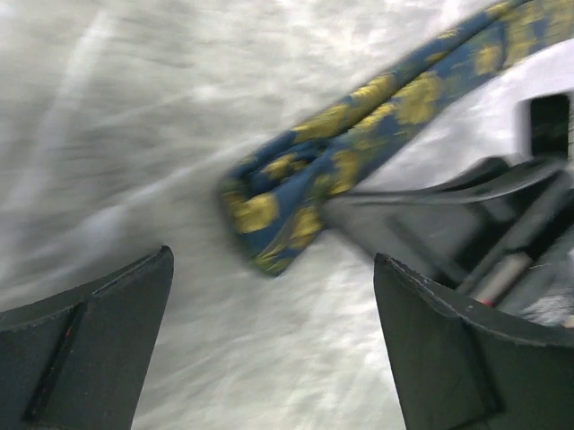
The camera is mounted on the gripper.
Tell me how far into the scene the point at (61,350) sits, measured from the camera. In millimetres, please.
About 78 millimetres
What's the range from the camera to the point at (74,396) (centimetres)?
About 8.3 centimetres
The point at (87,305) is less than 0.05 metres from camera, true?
No
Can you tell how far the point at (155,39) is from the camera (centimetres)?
About 12.7 centimetres
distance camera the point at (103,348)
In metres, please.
About 0.096 metres
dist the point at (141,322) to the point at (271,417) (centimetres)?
About 15.7 centimetres
